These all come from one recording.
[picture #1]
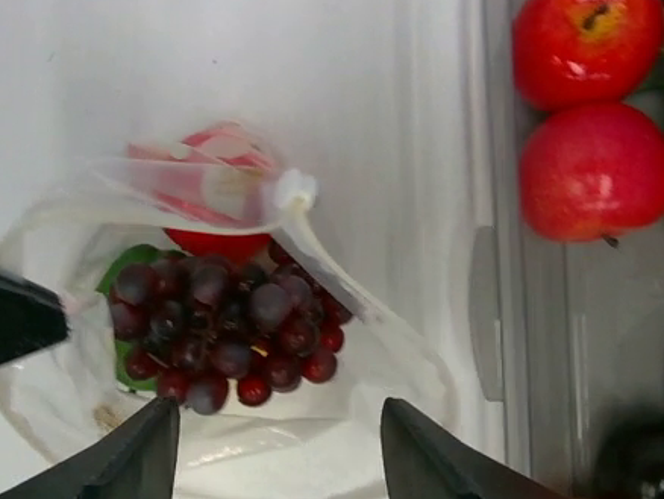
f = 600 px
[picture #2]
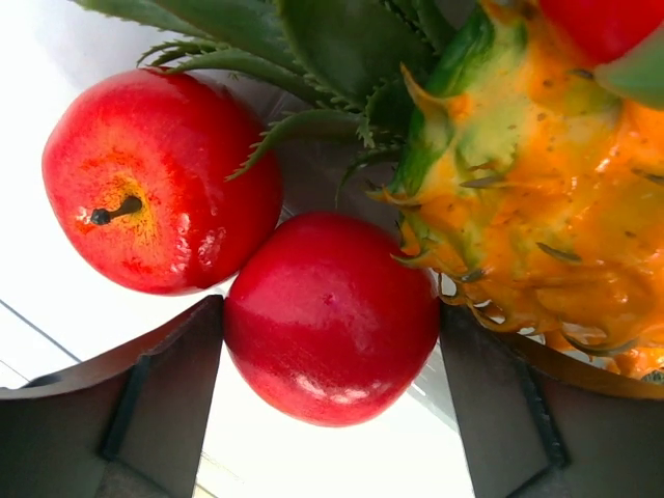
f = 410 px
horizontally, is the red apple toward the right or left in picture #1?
right
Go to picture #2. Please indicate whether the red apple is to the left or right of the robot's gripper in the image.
left
